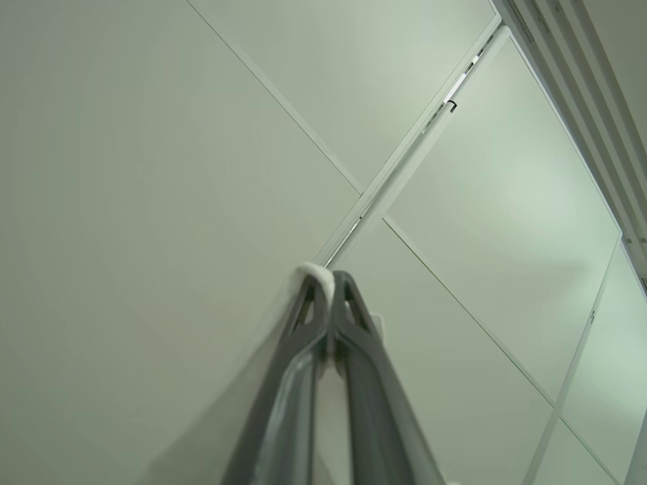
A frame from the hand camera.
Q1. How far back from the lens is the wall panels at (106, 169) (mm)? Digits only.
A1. 456

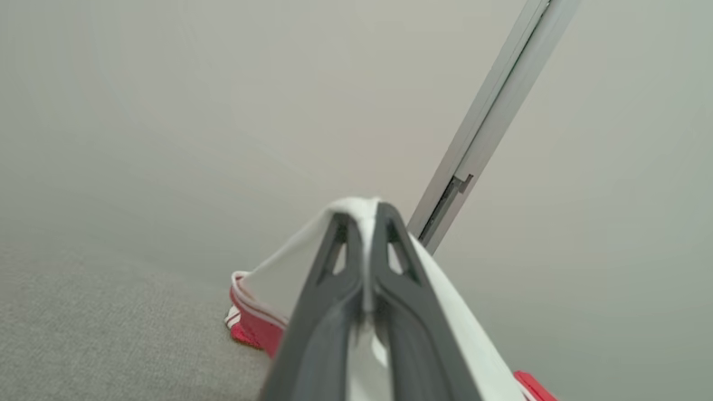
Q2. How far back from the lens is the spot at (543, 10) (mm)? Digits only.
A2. 620

